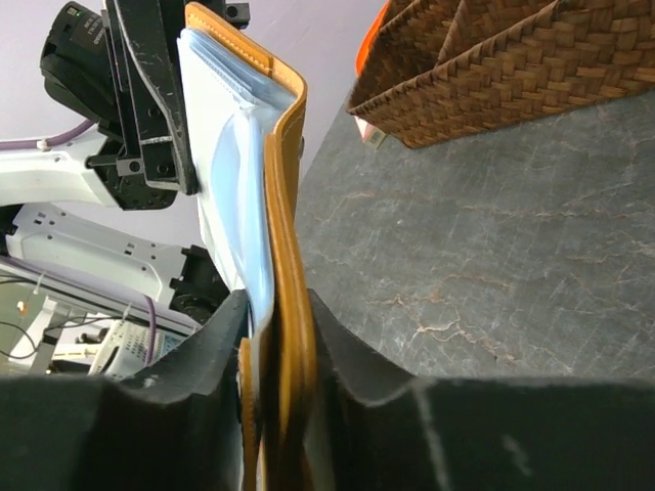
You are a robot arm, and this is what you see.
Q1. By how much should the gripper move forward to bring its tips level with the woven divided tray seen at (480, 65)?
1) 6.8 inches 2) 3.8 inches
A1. 1) 6.8 inches

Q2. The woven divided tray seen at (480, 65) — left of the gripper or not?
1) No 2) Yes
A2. 1) No

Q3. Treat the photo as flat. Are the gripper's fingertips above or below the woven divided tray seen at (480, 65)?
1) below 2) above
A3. 1) below

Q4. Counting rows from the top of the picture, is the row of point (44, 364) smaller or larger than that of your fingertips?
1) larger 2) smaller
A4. 1) larger

